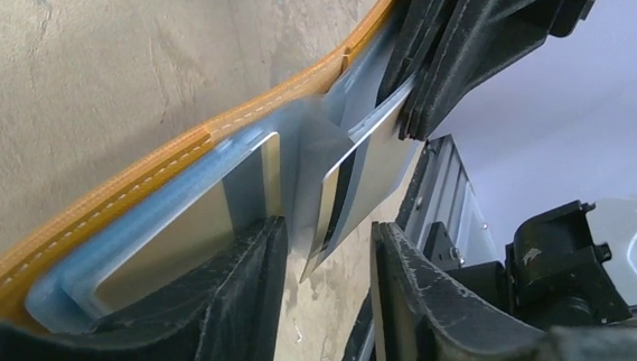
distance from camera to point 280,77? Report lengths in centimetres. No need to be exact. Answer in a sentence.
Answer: From where the picture was taken, point 280,77 is about 31 cm away.
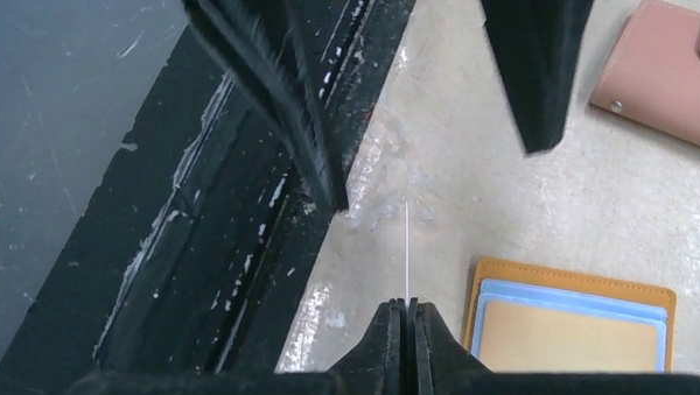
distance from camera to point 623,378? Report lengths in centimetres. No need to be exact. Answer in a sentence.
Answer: From where the picture was taken, point 623,378 is about 3 cm away.
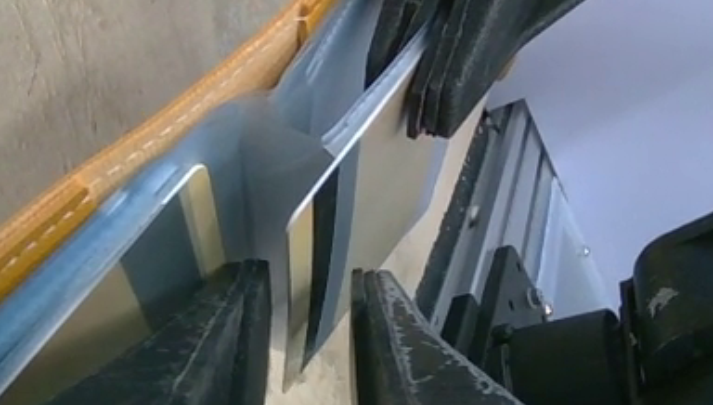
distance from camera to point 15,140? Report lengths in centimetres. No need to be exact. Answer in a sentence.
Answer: From where the picture was taken, point 15,140 is about 20 cm away.
